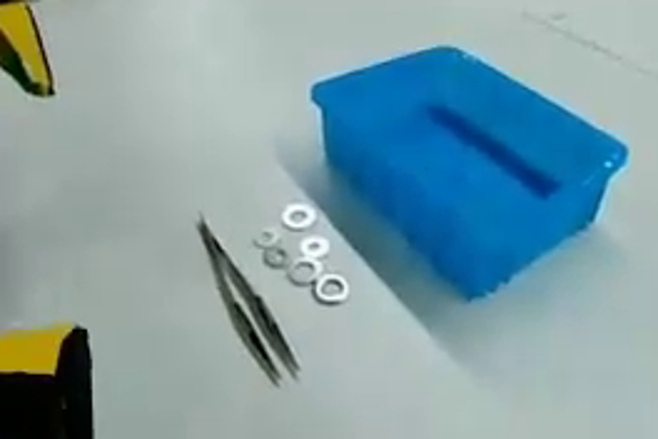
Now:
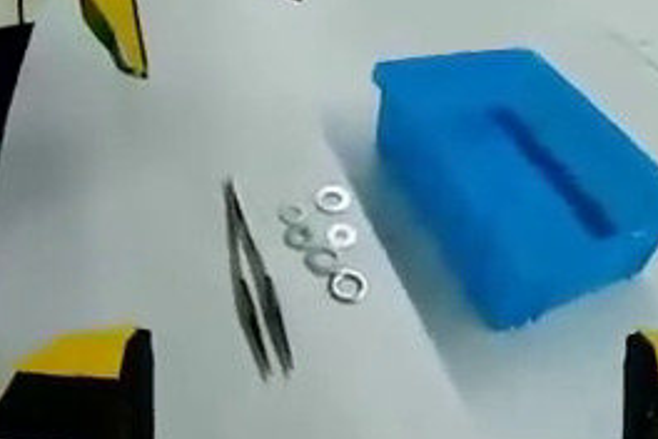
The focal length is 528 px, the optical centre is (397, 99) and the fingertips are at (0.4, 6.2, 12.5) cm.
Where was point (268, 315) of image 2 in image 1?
[266, 330]
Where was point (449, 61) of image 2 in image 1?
[379, 70]
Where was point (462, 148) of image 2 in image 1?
[406, 147]
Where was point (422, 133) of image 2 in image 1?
[366, 140]
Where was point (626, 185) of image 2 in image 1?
[565, 148]
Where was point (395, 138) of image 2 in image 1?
[342, 150]
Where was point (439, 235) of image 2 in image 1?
[402, 228]
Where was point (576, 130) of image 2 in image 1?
[508, 110]
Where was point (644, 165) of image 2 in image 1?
[577, 127]
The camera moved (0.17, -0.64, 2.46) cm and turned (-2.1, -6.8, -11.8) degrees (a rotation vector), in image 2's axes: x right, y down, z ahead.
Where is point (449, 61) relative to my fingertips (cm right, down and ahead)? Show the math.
Match in image 1: (379, 70)
Lens distortion: small
Corrected for the turn = (379, 70) rotated by (2.1, 6.8, 11.8) degrees = (450, 54)
Parallax in y = 54 - 61 = -7 px, too small to triangulate
Estimated depth: about 33.4 cm
Right of the camera = (x - centre x) * depth / focal length = (449 - 397) * 33.4 / 528 = 3.3 cm
Down from the camera = (y - centre y) * depth / focal length = (61 - 99) * 33.4 / 528 = -2.4 cm
From the fingertips = (right, down, depth) - fingertips = (3.3, -2.4, 33.4) - (0.4, 6.2, 12.5) = (2.9, -8.6, 20.9) cm
Between the fingers? no
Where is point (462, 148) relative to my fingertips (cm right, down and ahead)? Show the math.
Match in image 1: (406, 147)
Lens distortion: small
Corrected for the turn = (406, 147) rotated by (2.1, 6.8, 11.8) degrees = (460, 135)
Parallax in y = 135 - 148 = -13 px
Pixels from centre = 135 - 99 = 36 px
Depth = (focal length * move down - pixels from centre * move ahead) / parallax = (528 * (-0.64) - 36 * 2.46) / (-13) = (-337.92 - 88.56) / (-13) = -426.48 / (-13) = 32.8 cm
Right of the camera = (x - centre x) * depth / focal length = (462 - 397) * 32.8 / 528 = 4.0 cm
Down from the camera = (y - centre y) * depth / focal length = (148 - 99) * 32.8 / 528 = 3.0 cm
From the fingertips = (right, down, depth) - fingertips = (4.0, 3.0, 32.8) - (0.4, 6.2, 12.5) = (3.6, -3.2, 20.3) cm
Between the fingers? no
